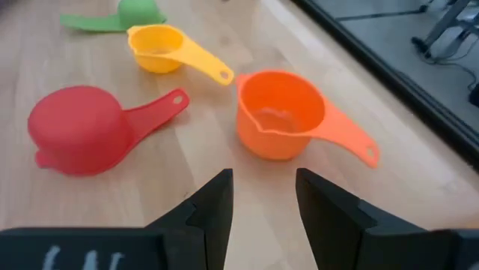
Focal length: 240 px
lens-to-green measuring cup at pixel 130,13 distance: 13.0 inches.
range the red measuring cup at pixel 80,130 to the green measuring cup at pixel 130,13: 8.6 inches.
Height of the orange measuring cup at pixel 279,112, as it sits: 2.1 inches.
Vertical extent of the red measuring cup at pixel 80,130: 1.8 inches.
